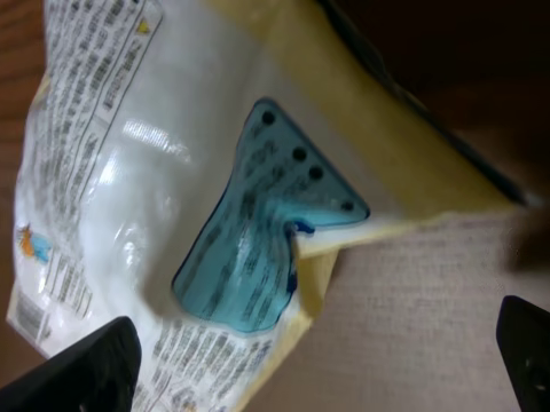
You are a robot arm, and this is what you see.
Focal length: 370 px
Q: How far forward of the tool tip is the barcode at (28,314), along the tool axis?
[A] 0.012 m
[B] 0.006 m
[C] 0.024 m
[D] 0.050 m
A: D
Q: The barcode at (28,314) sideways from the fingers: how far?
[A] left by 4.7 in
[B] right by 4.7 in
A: A
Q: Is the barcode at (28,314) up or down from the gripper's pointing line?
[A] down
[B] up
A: A
